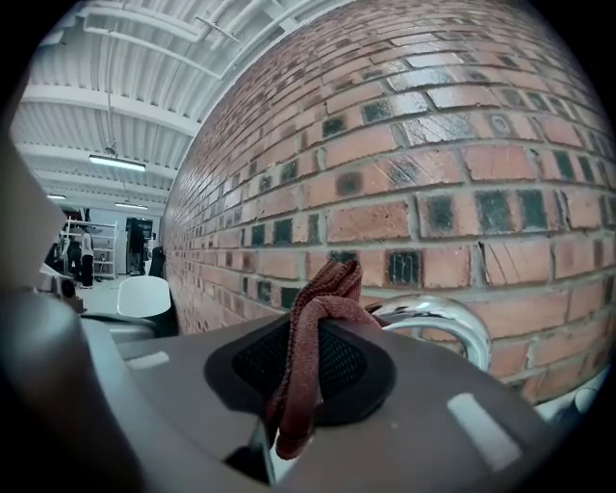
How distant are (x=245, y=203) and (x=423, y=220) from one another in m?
0.373

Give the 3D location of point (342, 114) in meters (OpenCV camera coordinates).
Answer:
(0.064, -0.233, 0.207)

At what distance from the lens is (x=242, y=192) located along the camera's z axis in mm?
373

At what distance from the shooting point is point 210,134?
75.0cm

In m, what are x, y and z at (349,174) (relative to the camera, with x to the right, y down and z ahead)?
(0.064, -0.102, 0.199)

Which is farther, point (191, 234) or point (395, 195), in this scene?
point (191, 234)

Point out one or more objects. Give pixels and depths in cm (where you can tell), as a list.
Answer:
- faucet [438,323]
- cloth [314,347]: 8.7 cm

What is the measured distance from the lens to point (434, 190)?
0.135 m

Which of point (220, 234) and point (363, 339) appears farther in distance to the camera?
point (220, 234)

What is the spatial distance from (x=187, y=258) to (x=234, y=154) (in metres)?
0.703

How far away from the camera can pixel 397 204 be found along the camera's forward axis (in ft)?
0.530

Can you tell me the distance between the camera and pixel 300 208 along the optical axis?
0.816 ft

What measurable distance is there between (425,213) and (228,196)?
495mm

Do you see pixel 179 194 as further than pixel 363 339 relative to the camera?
Yes

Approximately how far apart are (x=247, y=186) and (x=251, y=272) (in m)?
0.223

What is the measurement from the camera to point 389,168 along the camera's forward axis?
166 millimetres

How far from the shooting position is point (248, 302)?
0.327 metres

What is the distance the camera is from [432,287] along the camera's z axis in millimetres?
133
